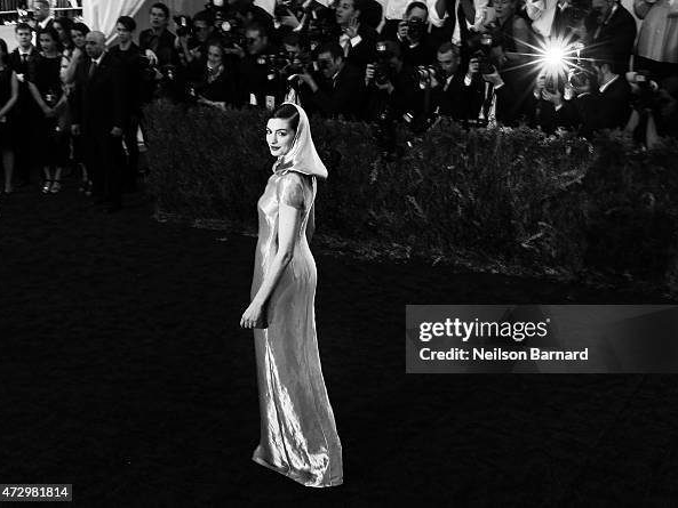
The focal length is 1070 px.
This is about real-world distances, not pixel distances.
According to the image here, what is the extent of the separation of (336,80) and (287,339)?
21.7 feet

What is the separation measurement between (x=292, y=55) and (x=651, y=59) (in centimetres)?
389

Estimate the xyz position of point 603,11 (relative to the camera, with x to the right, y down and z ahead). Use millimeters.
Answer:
(2693, -2471, 10935)

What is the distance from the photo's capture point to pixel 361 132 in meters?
10.7

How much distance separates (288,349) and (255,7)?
9.90 m

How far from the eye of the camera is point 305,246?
5325 mm

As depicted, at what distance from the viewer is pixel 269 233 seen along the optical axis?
5.22 metres

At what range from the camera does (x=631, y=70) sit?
11.3m

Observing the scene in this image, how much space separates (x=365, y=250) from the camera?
10.8m

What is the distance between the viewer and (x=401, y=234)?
10654mm

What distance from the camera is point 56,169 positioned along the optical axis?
14.5 metres

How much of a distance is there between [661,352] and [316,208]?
445cm

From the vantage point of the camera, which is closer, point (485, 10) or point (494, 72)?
point (494, 72)

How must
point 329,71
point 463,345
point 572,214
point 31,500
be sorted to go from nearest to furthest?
point 31,500
point 463,345
point 572,214
point 329,71

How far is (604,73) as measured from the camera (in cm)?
1027

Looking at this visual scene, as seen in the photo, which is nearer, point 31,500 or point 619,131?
point 31,500

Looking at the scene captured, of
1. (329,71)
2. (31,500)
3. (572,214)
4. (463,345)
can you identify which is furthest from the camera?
(329,71)

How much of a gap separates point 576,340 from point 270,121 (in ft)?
12.3

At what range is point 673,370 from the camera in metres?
7.43

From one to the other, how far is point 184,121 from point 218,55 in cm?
89

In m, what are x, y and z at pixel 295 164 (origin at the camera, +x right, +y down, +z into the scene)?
(-0.21, -0.43, 5.17)

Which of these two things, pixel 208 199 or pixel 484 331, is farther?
pixel 208 199

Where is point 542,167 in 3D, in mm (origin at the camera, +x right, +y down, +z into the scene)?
(1831, -782, 9649)
